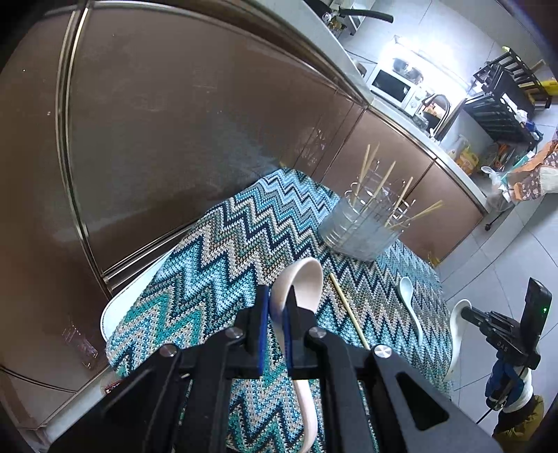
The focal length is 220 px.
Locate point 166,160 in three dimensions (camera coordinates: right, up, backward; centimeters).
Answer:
(-12.2, 8.4, -20.8)

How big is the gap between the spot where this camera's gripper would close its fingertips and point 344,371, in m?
0.078

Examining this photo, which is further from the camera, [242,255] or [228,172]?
[228,172]

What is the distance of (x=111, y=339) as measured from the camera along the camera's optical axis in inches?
5.62

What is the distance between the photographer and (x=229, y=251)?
0.286 meters

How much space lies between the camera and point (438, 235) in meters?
0.967

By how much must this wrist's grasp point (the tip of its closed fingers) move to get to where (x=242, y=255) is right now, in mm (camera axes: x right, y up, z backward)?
(-46, 6, -162)

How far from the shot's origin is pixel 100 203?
0.159 metres

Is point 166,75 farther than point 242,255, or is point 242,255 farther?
point 242,255

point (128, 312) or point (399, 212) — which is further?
point (399, 212)

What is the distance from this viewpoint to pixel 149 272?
0.222m

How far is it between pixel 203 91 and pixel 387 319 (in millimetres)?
428

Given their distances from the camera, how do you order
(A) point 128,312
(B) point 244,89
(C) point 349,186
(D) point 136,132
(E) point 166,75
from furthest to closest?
1. (C) point 349,186
2. (B) point 244,89
3. (A) point 128,312
4. (D) point 136,132
5. (E) point 166,75

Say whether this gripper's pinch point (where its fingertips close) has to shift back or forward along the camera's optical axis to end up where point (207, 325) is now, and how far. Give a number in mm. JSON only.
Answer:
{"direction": "forward", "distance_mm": 75}

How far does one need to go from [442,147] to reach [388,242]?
1439 mm

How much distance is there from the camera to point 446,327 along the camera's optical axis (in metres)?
0.362

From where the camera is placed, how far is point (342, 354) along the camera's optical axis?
65 millimetres

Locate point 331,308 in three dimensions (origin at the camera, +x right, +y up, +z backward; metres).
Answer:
(0.080, -0.107, -0.290)

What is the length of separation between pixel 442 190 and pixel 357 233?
93.0cm

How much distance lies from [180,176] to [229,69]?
0.477 ft

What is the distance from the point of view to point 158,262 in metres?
0.237

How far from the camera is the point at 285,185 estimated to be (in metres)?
0.484

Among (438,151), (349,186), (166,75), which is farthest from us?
(349,186)

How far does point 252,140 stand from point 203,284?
240mm

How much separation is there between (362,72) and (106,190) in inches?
62.37

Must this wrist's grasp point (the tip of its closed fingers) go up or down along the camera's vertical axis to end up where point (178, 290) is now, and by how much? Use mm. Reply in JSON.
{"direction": "down", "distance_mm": 27}

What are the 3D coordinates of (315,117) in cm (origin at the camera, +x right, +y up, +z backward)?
(10.1, 29.9, -48.2)
